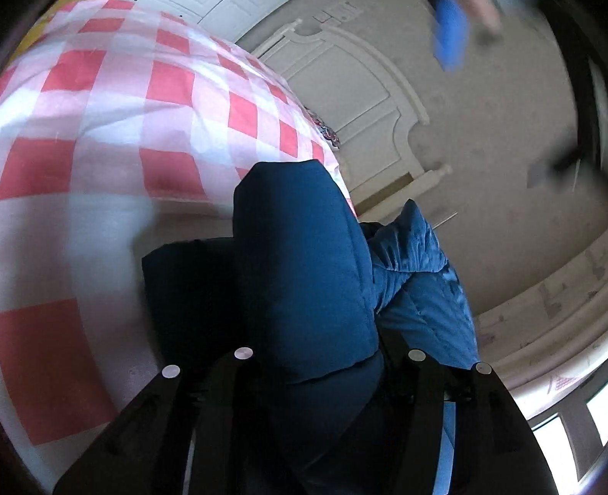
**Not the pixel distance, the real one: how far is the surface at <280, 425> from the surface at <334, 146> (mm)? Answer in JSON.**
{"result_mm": 1164}

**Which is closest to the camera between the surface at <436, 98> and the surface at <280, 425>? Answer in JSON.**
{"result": "surface at <280, 425>"}

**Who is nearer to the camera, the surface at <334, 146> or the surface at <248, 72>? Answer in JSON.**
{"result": "surface at <248, 72>"}

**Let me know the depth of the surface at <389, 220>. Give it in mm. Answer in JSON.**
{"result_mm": 1132}

